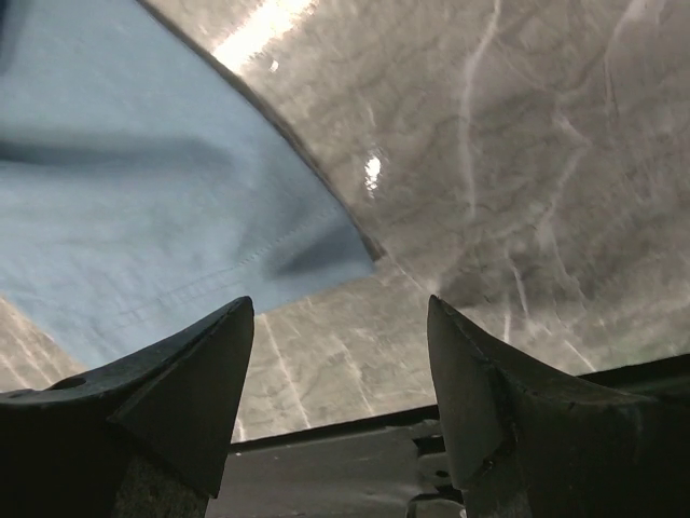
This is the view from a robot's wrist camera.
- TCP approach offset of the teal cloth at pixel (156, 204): 38 millimetres
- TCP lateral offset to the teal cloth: left: 71 millimetres
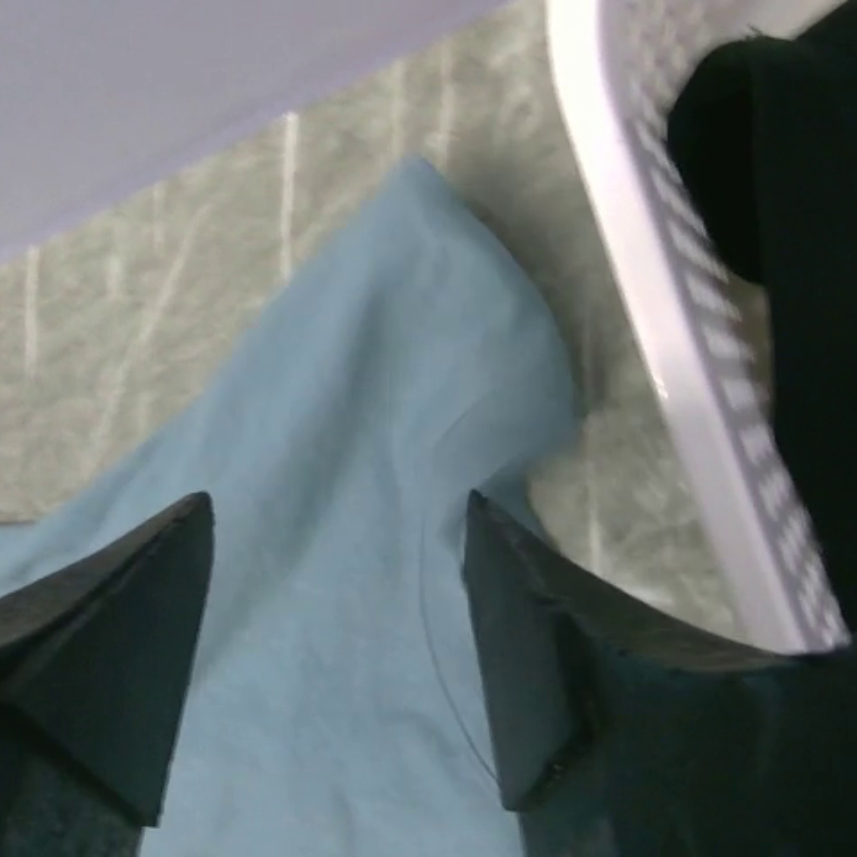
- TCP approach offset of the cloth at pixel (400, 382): 91 millimetres
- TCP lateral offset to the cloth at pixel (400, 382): right: 19 millimetres
